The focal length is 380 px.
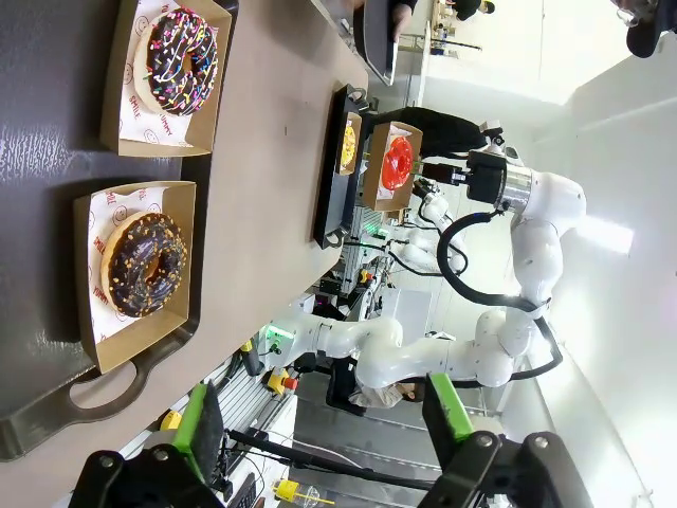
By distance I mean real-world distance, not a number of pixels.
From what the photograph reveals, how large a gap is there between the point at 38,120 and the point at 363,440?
4.44 metres

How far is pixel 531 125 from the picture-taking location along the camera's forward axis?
387.3 centimetres

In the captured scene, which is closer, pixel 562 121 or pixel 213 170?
pixel 213 170

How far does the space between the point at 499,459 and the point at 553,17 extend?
185.87 inches

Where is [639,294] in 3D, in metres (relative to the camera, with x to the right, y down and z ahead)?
(2.034, 0.238, 1.997)

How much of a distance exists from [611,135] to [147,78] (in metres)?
3.61

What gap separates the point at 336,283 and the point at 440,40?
2.97 m

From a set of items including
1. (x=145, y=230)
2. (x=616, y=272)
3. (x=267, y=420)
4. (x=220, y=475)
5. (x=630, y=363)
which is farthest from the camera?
(x=616, y=272)

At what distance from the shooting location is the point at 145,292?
0.973 ft

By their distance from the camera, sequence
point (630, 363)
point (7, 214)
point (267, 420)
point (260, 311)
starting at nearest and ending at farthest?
1. point (7, 214)
2. point (260, 311)
3. point (267, 420)
4. point (630, 363)

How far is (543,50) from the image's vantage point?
338.0 cm

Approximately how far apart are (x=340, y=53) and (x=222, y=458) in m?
0.99

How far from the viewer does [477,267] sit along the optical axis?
4350 millimetres

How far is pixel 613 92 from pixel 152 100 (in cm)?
377.7

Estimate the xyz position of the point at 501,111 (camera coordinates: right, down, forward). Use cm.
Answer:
(188.8, -169.4, 388.9)

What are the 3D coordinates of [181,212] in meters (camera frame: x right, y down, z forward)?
(-0.149, -0.045, 0.343)

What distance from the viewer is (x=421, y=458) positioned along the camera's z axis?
380.8 cm

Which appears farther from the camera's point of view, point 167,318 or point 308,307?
point 308,307

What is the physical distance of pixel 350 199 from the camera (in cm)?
110.7

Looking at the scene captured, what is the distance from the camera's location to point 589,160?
3.07 meters

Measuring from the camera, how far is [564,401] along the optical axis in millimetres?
2700

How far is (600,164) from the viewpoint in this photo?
9.309 feet

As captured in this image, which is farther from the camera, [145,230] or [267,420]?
[267,420]
